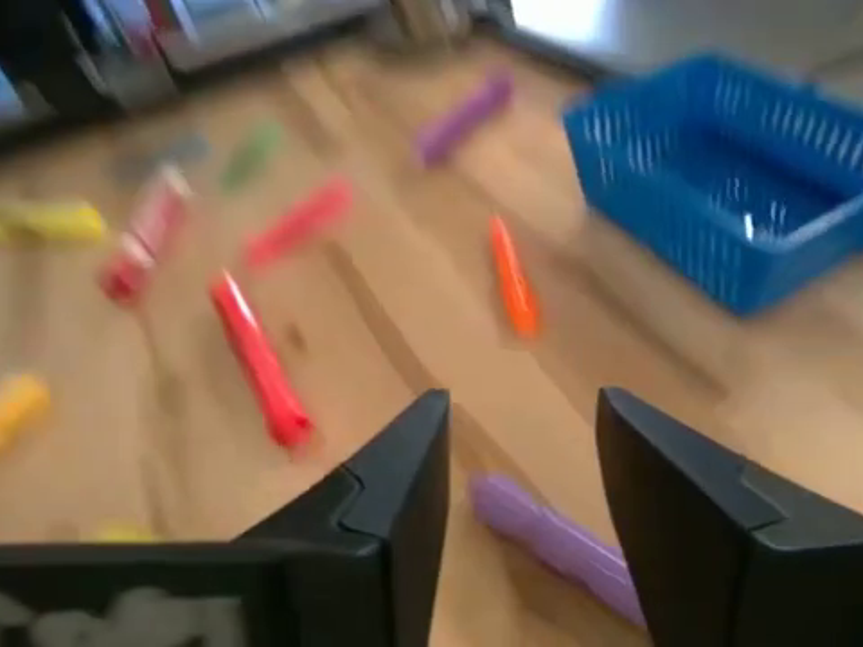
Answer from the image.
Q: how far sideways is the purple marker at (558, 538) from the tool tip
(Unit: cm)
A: right 1.8cm
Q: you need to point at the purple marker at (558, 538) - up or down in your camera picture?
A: down
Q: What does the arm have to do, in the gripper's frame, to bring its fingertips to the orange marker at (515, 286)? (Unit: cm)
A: right 0.8cm, down 3.5cm, forward 19.2cm
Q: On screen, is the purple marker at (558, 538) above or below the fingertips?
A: below
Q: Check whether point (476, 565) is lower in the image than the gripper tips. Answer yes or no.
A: yes
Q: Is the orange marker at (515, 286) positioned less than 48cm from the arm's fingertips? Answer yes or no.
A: yes
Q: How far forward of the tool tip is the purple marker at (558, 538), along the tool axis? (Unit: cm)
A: around 7.1cm
